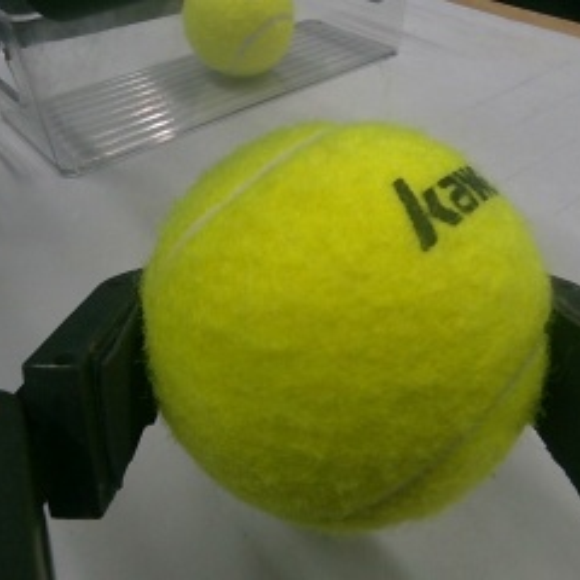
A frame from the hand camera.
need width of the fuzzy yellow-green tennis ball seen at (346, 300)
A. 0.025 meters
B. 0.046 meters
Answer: B
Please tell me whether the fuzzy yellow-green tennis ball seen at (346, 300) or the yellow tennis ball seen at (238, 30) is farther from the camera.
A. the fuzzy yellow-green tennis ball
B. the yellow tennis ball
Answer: B
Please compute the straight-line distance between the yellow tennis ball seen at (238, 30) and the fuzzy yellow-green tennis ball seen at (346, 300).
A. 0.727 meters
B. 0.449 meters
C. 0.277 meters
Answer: C
